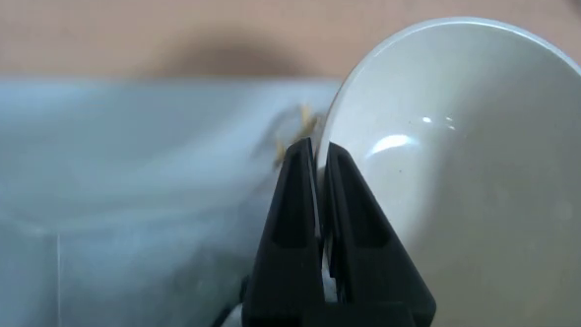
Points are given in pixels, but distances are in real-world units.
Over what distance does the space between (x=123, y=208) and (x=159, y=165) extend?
0.239 metres

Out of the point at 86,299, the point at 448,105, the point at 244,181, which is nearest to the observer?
the point at 448,105

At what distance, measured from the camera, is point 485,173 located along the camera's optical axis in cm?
17.3

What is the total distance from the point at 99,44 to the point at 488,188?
0.248 metres

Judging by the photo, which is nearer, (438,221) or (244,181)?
(438,221)

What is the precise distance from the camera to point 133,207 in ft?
1.946

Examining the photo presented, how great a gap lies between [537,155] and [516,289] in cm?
6.8

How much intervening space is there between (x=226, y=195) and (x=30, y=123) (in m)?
0.445

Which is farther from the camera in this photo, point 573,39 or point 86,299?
point 86,299

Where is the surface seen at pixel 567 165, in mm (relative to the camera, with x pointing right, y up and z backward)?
(134, -1, -152)

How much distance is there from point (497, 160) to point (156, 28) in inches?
8.67

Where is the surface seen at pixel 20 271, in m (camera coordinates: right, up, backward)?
(-0.498, -0.199, -0.587)

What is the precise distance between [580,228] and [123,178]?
17.77 inches

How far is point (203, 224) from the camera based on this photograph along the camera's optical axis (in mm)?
899

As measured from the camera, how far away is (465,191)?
176mm

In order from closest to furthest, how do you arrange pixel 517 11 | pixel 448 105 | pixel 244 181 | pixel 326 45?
pixel 448 105
pixel 326 45
pixel 517 11
pixel 244 181

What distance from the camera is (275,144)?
1.404ft

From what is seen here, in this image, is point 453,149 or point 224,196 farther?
point 224,196

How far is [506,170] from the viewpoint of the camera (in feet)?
0.552

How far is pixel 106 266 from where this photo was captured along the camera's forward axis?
2.582 feet

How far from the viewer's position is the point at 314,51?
0.244 meters

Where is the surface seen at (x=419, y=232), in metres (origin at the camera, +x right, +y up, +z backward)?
(0.071, -0.038, -0.175)

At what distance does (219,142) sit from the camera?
0.374m
